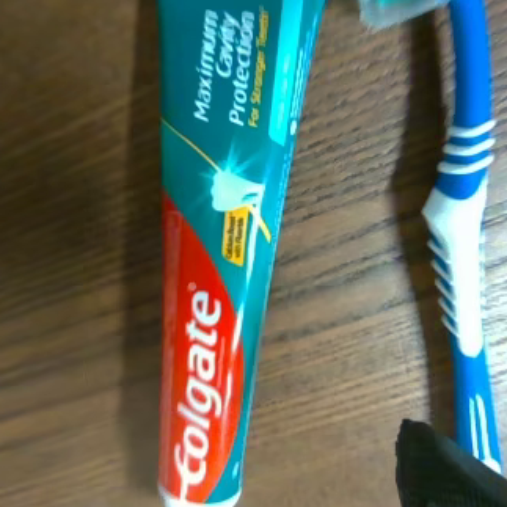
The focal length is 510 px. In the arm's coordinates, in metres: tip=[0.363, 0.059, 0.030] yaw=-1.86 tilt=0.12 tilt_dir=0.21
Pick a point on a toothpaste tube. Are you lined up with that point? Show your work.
Toothpaste tube: at (237, 29)
Going straight down, the gripper lands at: (183, 392)
Offset right in the image ≈ 0.010 m
Offset up in the image ≈ 0.075 m
Image right, in the arm's axes = (cos(yaw), sin(yaw)) = (cos(-1.86), sin(-1.86)) = (-0.285, -0.958)
Image up, in the arm's axes = (-sin(yaw), cos(yaw)) = (0.958, -0.285)
Move = offset right × image right + offset up × image up = 0.010 × (-0.285, -0.958) + 0.075 × (0.958, -0.285) = (0.069, -0.031) m
Goal = tip + move = (0.363, 0.059) + (0.069, -0.031) = (0.432, 0.028) m
Length of the move = √(0.069² + (-0.031)²) = 0.076 m
Lined up (within 0.02 m)? 0.076 ≥ 0.02, so no
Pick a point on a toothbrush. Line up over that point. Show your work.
Toothbrush: at (457, 201)
Going straight down, the gripper lands at: (183, 392)
Offset right in the image ≈ 0.056 m
Offset up in the image ≈ 0.042 m
Image right, in the arm's axes = (cos(yaw), sin(yaw)) = (cos(-1.86), sin(-1.86)) = (-0.285, -0.958)
Image up, in the arm's axes = (-sin(yaw), cos(yaw)) = (0.958, -0.285)
Move = offset right × image right + offset up × image up = 0.056 × (-0.285, -0.958) + 0.042 × (0.958, -0.285) = (0.024, -0.066) m
Goal = tip + move = (0.363, 0.059) + (0.024, -0.066) = (0.387, -0.007) m
Length of the move = √(0.024² + (-0.066)²) = 0.070 m
Lined up before the move (within 0.02 m)? 0.070 ≥ 0.02, so no
